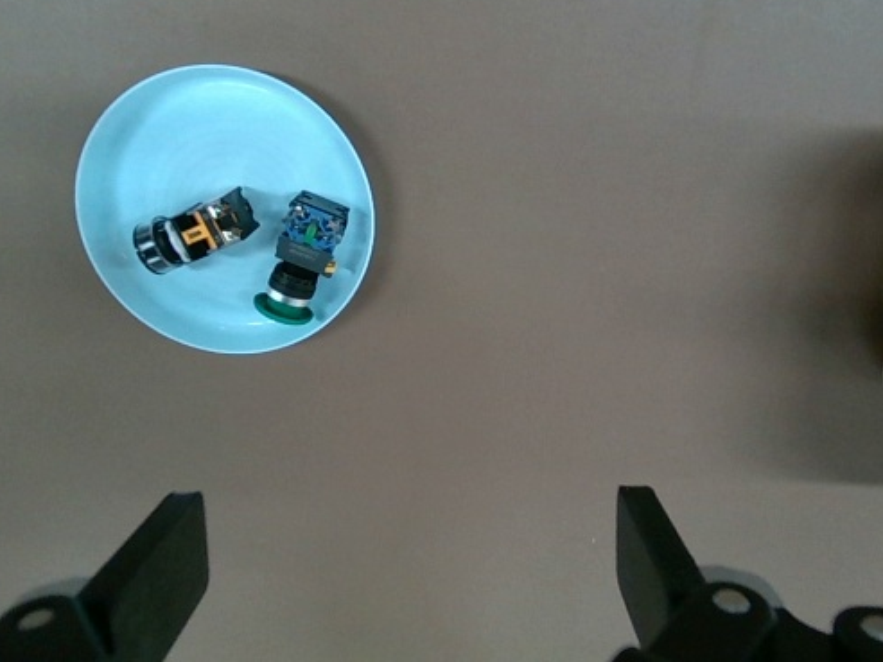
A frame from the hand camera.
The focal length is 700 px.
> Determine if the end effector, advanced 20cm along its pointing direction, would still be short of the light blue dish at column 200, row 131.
yes
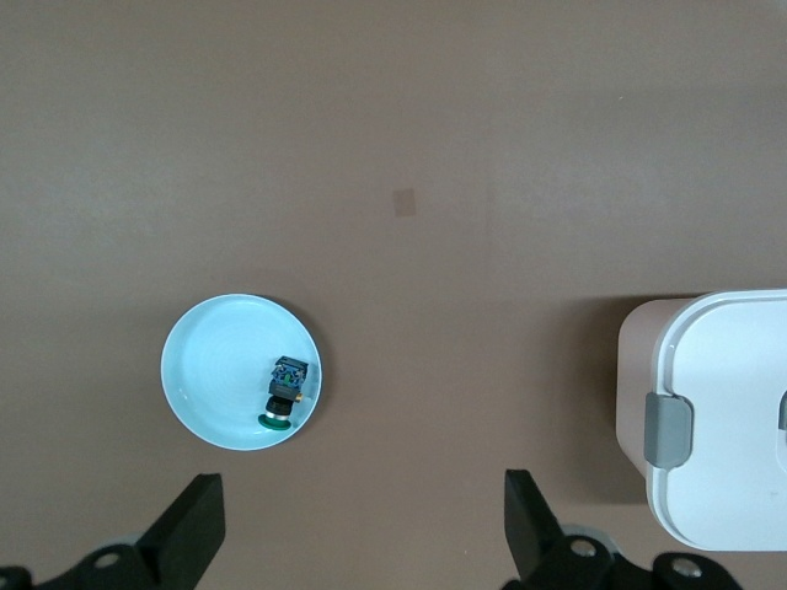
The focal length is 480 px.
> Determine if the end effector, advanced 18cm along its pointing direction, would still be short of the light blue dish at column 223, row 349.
yes
